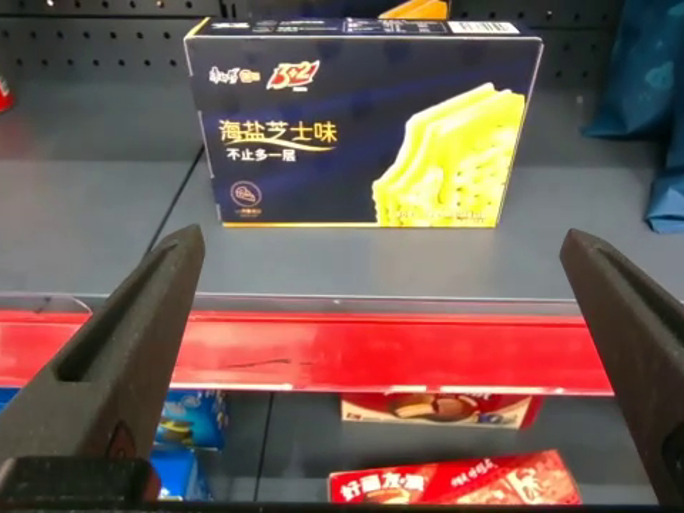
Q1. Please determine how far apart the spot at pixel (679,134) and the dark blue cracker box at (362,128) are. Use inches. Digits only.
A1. 8.4

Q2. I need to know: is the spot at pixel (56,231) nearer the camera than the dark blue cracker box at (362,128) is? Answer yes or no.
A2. no

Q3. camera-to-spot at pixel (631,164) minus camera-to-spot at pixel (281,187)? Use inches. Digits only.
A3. 2.9

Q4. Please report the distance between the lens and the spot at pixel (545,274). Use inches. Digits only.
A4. 9.7

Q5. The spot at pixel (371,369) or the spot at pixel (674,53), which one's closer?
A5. spot at pixel (371,369)

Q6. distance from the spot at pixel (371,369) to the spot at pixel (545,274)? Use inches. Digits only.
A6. 4.2

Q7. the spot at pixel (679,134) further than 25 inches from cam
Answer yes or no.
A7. no

